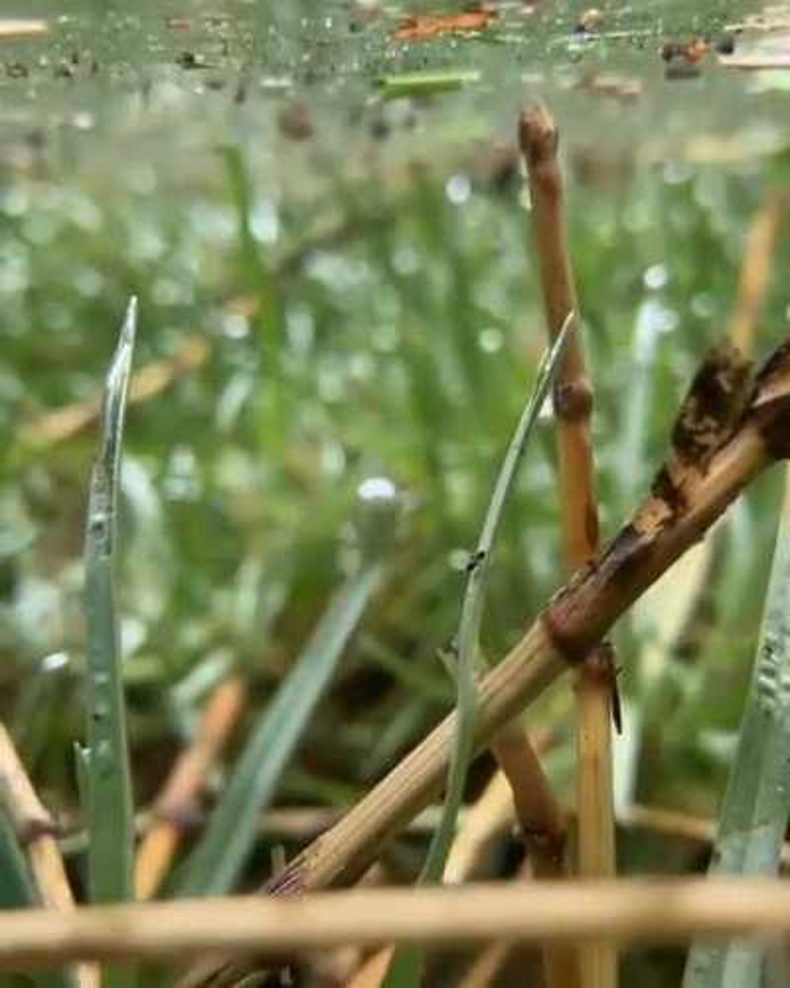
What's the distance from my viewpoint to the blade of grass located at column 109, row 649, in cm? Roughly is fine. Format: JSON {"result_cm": 21}
